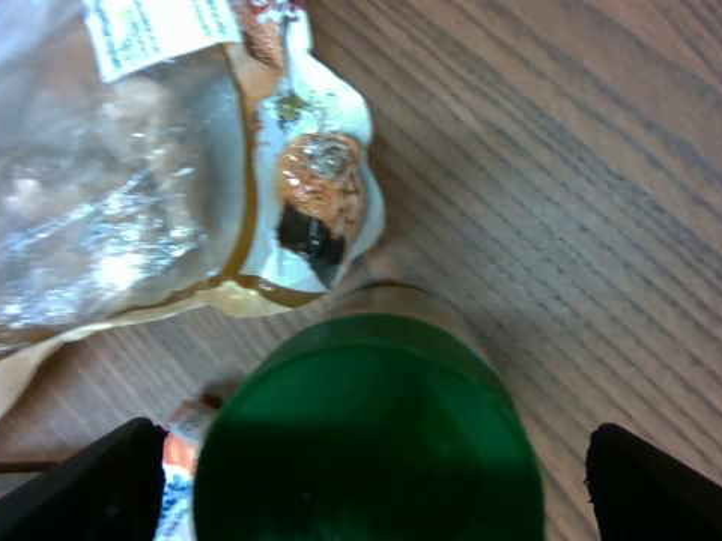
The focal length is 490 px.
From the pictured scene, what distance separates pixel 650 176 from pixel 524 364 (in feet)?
0.249

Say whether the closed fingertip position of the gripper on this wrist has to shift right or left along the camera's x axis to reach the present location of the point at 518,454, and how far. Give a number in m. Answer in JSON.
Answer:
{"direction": "right", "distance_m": 0.023}

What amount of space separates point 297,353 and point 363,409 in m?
0.015

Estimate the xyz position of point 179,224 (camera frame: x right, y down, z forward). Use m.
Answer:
(-0.050, -0.013, 0.138)

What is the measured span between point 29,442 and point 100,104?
5.25 inches

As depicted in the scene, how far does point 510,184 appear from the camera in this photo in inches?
6.38

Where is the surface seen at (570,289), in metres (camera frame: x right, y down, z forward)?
(0.071, 0.006, 0.161)

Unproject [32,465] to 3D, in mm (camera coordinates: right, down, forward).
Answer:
(-124, 74, 190)

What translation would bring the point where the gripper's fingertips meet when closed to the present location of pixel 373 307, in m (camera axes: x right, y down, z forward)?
(-0.002, -0.025, 0.024)

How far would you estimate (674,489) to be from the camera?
66 mm

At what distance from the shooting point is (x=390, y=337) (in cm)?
8.8

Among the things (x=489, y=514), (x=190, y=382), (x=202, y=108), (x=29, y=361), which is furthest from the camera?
(x=190, y=382)

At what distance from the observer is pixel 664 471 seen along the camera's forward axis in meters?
0.070

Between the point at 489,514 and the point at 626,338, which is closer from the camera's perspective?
the point at 489,514

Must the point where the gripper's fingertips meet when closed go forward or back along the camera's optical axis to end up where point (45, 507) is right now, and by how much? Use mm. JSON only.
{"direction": "back", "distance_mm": 29}

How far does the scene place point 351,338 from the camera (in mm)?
88

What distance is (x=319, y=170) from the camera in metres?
0.141

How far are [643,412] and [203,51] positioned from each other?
180 mm

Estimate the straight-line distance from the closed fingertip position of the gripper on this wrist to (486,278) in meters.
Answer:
0.086

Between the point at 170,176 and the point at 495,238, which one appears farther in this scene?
the point at 495,238

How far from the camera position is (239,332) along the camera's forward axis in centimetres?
17.7

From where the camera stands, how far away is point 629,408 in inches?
6.39

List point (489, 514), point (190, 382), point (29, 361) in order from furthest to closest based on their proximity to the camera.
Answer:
point (190, 382)
point (29, 361)
point (489, 514)

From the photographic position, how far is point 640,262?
159 millimetres

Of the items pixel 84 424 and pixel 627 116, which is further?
pixel 84 424

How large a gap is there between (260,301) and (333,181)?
0.133 ft

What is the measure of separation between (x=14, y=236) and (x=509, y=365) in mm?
155
